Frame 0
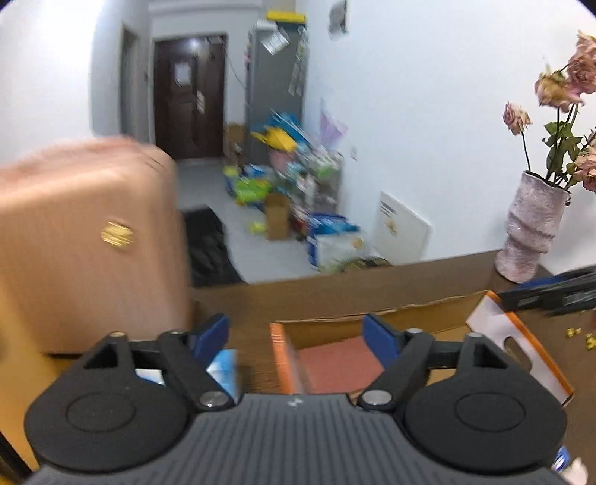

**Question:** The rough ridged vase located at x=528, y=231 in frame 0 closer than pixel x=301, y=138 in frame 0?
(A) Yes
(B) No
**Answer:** (A) Yes

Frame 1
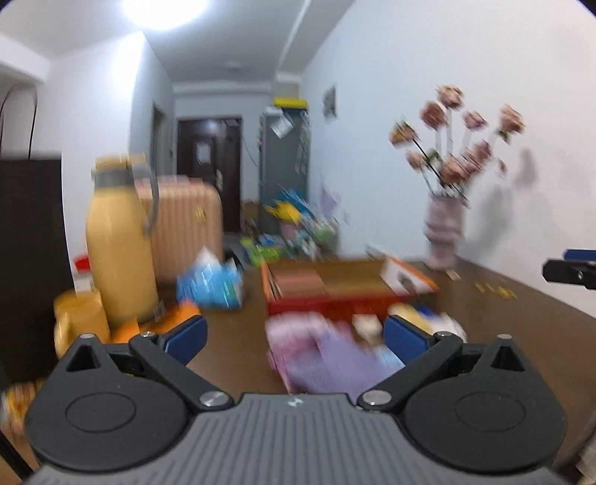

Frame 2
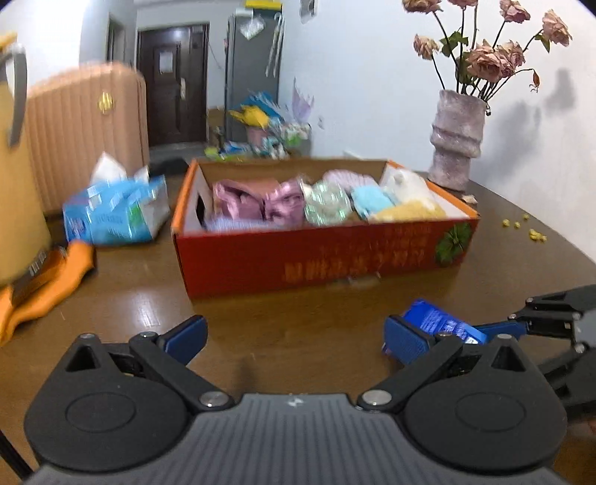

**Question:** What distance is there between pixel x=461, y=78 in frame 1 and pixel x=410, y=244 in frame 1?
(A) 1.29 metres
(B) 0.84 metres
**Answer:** (B) 0.84 metres

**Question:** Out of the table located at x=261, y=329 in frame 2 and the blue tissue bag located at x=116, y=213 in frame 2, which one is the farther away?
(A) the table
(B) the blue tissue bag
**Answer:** (B) the blue tissue bag

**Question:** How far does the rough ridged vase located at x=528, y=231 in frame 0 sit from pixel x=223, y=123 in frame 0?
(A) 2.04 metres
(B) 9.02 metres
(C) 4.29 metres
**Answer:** (C) 4.29 metres

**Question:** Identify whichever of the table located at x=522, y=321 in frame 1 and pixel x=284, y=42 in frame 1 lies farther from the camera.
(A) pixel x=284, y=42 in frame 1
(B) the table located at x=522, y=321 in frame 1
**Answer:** (A) pixel x=284, y=42 in frame 1

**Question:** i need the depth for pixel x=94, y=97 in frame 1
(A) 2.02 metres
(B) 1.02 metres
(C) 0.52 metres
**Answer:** (A) 2.02 metres

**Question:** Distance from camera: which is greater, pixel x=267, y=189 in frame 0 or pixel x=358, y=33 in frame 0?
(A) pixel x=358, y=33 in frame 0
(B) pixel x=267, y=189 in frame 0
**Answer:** (B) pixel x=267, y=189 in frame 0

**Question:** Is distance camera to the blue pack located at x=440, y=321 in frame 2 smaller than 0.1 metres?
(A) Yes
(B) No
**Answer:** (B) No

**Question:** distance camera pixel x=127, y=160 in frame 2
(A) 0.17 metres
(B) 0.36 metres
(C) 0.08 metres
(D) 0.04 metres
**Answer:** (B) 0.36 metres

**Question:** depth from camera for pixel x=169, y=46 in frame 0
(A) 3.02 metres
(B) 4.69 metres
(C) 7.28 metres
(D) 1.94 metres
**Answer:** (A) 3.02 metres

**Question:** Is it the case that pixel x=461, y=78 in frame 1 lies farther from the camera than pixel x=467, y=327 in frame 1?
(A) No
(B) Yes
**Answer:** (B) Yes

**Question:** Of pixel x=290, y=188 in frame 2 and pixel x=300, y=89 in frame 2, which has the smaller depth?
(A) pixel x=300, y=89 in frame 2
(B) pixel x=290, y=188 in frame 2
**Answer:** (B) pixel x=290, y=188 in frame 2

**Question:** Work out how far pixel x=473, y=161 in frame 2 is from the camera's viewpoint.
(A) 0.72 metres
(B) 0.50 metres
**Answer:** (A) 0.72 metres

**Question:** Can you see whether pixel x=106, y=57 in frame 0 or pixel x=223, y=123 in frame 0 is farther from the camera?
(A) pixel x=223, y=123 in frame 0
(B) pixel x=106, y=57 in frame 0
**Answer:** (A) pixel x=223, y=123 in frame 0

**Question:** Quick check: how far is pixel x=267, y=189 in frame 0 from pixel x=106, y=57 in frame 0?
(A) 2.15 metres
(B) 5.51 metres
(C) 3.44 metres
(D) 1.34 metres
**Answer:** (A) 2.15 metres

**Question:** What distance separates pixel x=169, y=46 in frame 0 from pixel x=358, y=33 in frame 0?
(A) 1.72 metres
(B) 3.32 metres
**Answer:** (B) 3.32 metres

